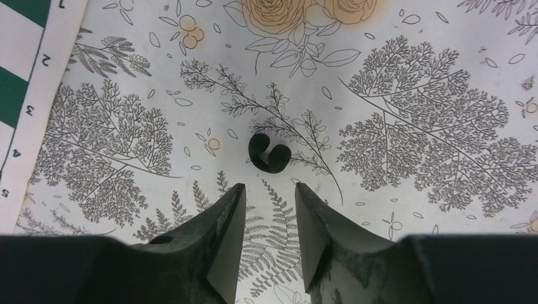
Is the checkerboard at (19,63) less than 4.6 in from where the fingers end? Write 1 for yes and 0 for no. 0
